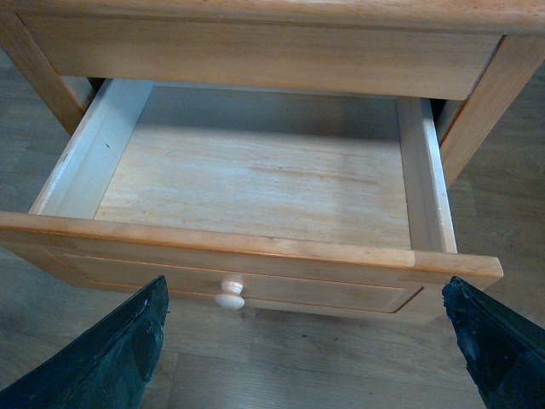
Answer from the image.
Input: Point to a round knob, then give the depth in cm.
Output: <231, 294>, 26 centimeters
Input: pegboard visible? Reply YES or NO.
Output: NO
Input: Find the drawer. Give the pixel, then the depth in cm.
Output: <256, 247>, 22 centimeters
